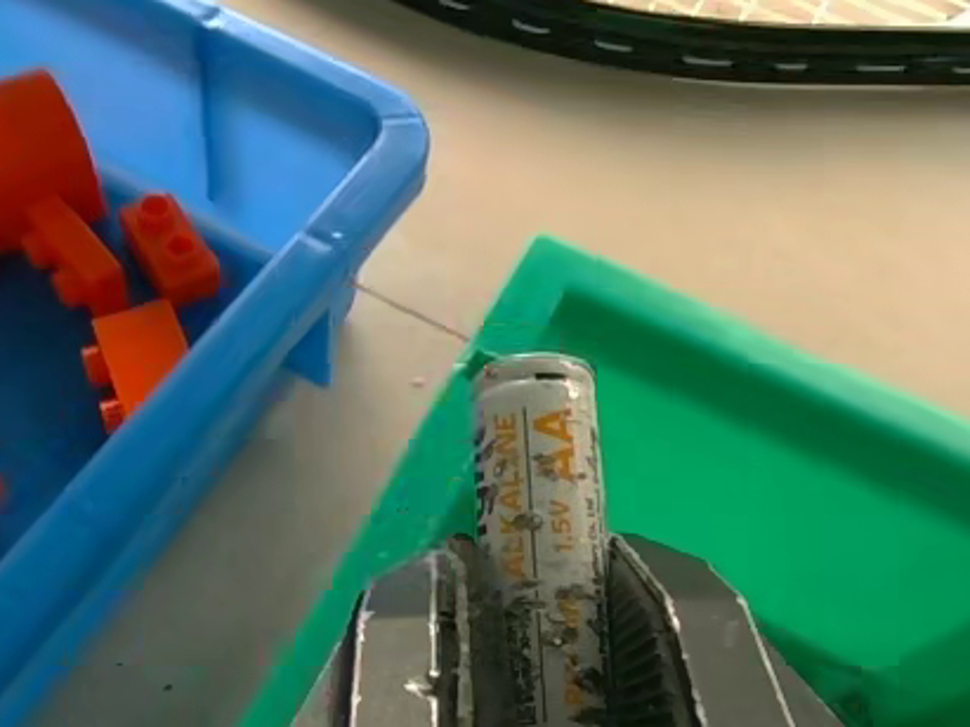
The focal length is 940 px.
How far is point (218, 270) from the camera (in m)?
0.234
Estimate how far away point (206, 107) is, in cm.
21.9
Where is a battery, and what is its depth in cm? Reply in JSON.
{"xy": [536, 470], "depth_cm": 9.6}
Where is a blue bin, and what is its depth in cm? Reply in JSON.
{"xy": [223, 133], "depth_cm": 22.2}
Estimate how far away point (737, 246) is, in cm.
28.5
